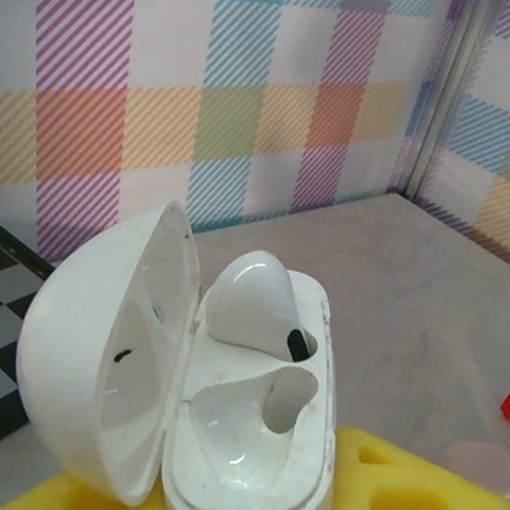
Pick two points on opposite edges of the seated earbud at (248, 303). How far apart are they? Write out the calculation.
Physical span: about 1.3 cm
Edges: (237, 259), (261, 349)
Span in the image = sqrt((261 - 237)^2 + (349 - 259)^2) = 93 px
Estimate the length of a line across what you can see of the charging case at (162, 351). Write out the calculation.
Physical span: about 4.2 cm
Edges: (61, 265), (331, 494)
Span in the image = sqrt((331 - 61)^2 + (494 - 265)^2) = 354 px
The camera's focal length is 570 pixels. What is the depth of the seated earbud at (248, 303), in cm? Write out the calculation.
Depth = focal length * physical span / span in the image = 570 * 1.3 / 93 = 8.0 cm
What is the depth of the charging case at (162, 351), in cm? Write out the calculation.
Depth = focal length * physical span / span in the image = 570 * 4.2 / 354 = 6.8 cm
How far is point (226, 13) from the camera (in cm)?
56.9
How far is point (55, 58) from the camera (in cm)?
48.9
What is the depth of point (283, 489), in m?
0.060
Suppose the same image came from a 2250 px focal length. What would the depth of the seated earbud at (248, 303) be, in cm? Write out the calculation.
Depth = focal length * physical span / span in the image = 2250 * 1.3 / 93 = 31.5 cm
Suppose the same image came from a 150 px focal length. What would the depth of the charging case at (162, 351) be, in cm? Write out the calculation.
Depth = focal length * physical span / span in the image = 150 * 4.2 / 354 = 1.8 cm
